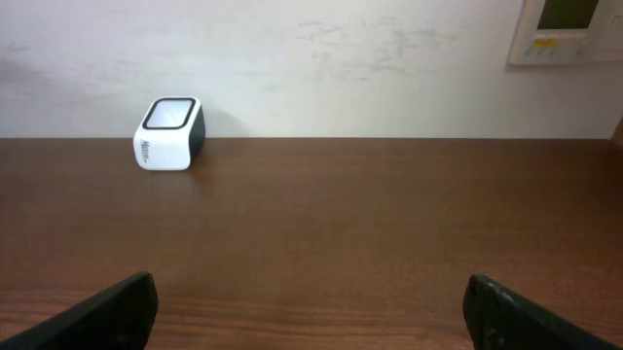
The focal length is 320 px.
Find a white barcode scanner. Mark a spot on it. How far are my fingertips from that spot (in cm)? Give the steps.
Where the fingertips would meet: at (308, 289), depth ≈ 9.5 cm
White barcode scanner: at (169, 136), depth ≈ 49.4 cm
Forward = object depth - fingertip depth = 49.4 - 9.5 = 39.9 cm
Right of the fingertips ≈ -21.8 cm
Down from the fingertips ≈ -9.3 cm
Distance = √(forward² + right² + down²) = √(39.9² + (-21.8)² + (-9.3)²) = 46.4 cm
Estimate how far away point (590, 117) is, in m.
0.59
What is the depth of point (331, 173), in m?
0.50
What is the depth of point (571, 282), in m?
0.31
